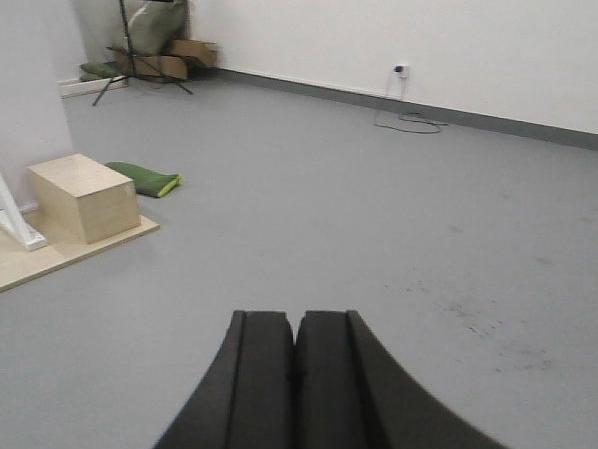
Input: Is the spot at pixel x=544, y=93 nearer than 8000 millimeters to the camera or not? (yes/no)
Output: yes
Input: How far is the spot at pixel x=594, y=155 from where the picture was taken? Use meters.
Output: 2.950
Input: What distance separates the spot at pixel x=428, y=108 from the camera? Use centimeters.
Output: 366.8
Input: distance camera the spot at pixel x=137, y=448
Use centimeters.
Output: 117.0
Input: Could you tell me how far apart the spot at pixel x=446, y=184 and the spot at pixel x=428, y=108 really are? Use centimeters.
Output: 128.8
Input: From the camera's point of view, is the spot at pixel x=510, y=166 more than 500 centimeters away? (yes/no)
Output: no
